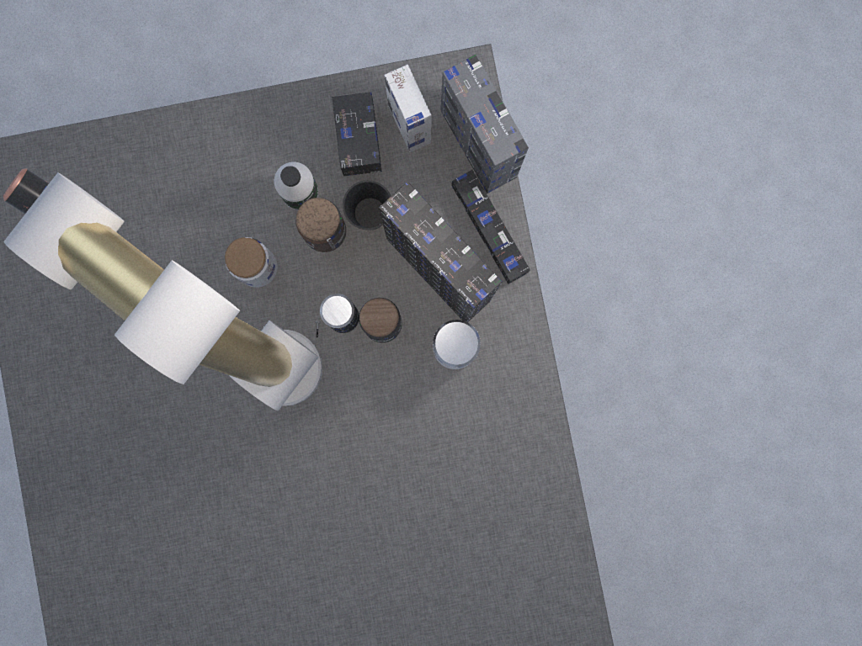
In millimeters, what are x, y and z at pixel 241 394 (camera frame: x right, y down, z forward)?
(-311, 116, 1867)

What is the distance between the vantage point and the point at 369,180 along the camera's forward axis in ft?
5.939

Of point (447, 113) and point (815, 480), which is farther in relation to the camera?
point (815, 480)

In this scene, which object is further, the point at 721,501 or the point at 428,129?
the point at 721,501

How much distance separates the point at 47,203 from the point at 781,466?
1.856 meters

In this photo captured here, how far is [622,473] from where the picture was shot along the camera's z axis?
2.605 meters

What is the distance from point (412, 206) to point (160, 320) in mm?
474

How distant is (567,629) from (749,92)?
56.08 inches

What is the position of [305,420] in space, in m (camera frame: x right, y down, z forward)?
(-0.204, 0.160, 1.864)

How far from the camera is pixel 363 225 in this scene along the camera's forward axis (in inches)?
74.13

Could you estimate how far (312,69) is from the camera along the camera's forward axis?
8.757 feet

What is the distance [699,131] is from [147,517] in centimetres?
155.5

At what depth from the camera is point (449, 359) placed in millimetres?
1761

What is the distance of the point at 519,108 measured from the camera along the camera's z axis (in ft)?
8.740

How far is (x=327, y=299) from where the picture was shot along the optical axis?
174.5 cm

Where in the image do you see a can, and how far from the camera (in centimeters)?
(339, 313), 174.2 centimeters

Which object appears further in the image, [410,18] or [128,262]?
[410,18]

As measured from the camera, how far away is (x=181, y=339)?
122.2cm
